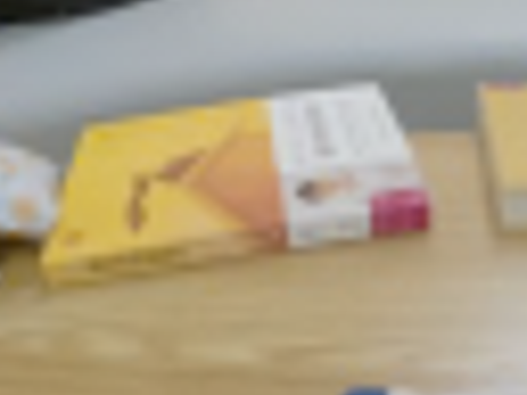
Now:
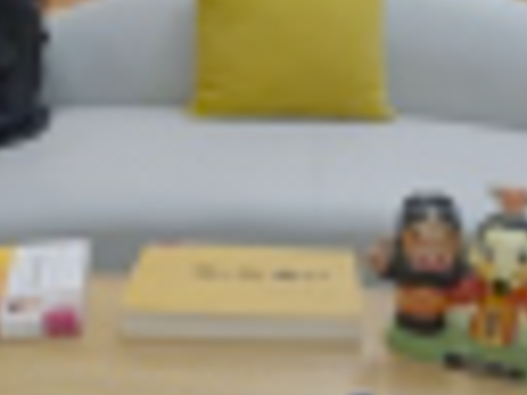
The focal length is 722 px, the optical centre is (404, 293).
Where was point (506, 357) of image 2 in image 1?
out of view
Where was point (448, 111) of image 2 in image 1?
out of view
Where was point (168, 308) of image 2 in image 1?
out of view
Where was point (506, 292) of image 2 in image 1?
out of view
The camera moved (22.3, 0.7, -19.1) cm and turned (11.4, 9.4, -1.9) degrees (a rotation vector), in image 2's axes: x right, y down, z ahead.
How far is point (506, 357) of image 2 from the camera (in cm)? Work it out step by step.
Match in image 1: out of view, so can't triangulate
Estimated depth: about 57.9 cm
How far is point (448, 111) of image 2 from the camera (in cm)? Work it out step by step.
Match in image 1: out of view, so can't triangulate
Estimated depth: about 150.5 cm
